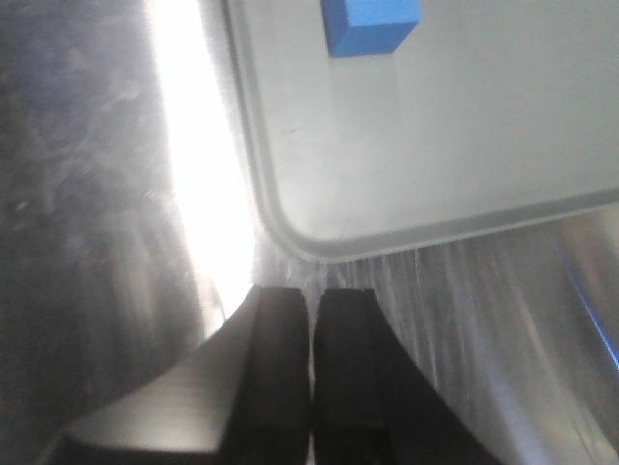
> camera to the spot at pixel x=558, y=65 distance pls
Close to 28.8 cm.
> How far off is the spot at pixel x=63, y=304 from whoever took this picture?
22.0 cm, roughly.
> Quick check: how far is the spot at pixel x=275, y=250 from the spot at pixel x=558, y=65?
Roughly 20.3 cm.
